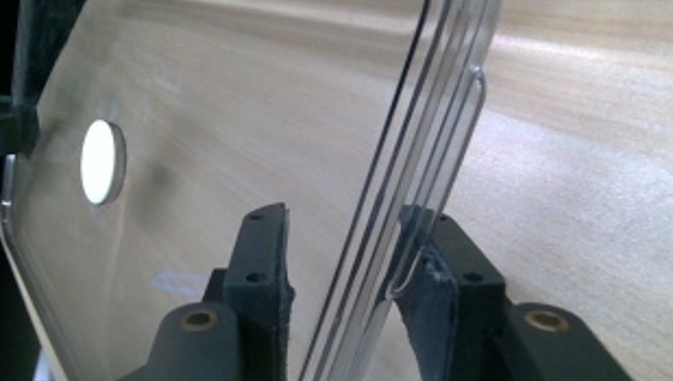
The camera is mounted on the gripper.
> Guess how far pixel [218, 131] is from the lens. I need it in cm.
Somewhere near 19.3 centimetres.
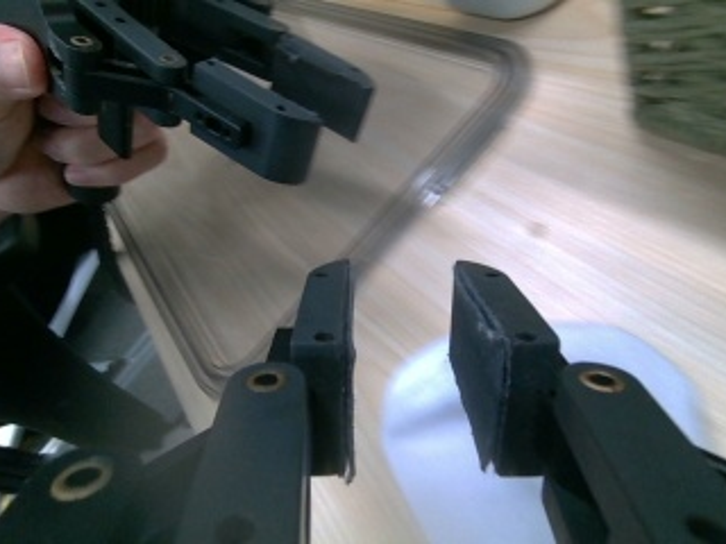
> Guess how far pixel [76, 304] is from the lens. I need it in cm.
Somewhere near 133.2 centimetres.
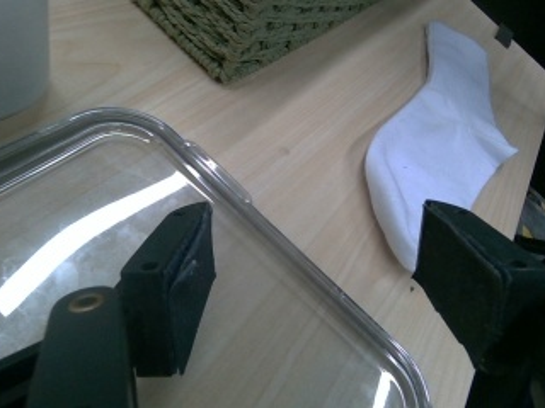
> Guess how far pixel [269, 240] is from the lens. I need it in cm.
Somewhere near 17.0 centimetres.
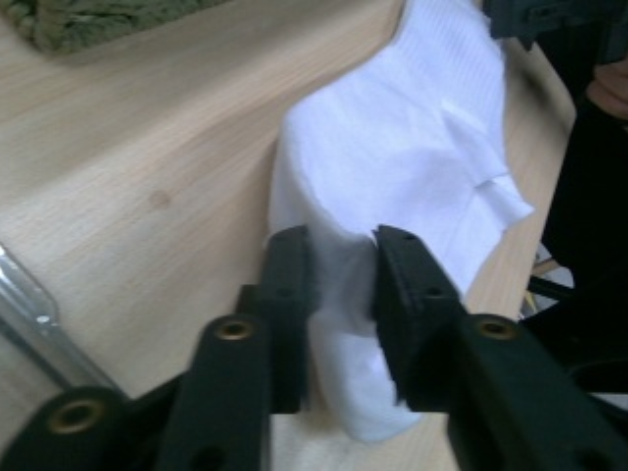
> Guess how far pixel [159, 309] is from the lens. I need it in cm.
Somewhere near 11.4 centimetres.
